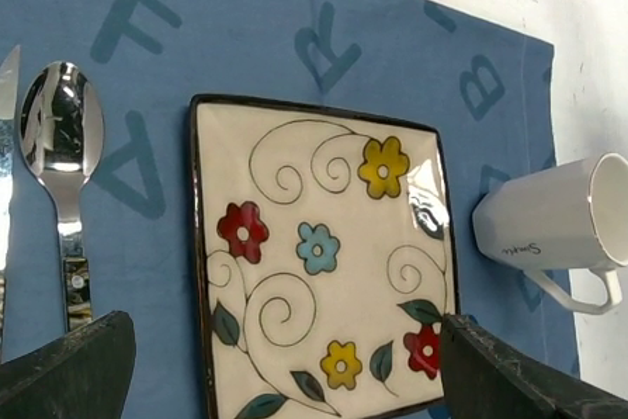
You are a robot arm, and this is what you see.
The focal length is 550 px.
the floral square plate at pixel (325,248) left-right offset from the jaws: Right: 2 cm
side shift to align with the white mug: Right: 20 cm
